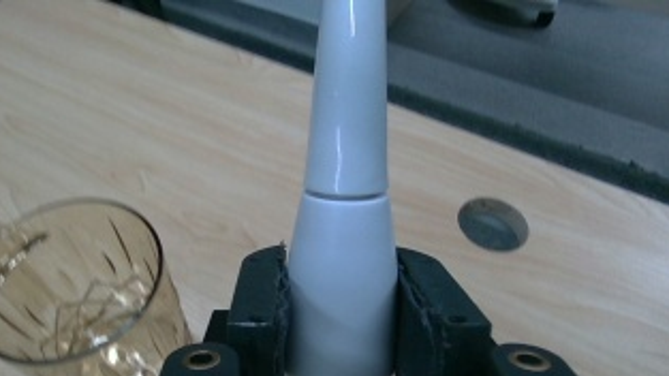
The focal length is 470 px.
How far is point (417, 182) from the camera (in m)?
0.35
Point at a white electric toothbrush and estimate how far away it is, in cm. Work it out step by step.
Position in the image: (343, 261)
Endpoints: (289, 254), (394, 258)
Apparent size = √((394 − 289)² + (258 − 254)²) = 105 px
Real size ≈ 2.0 cm
Depth = focal length × real size ÷ apparent size = 470 × 2.0 ÷ 105 = 9.0 cm
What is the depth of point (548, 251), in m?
0.32
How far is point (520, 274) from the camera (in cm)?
30.9
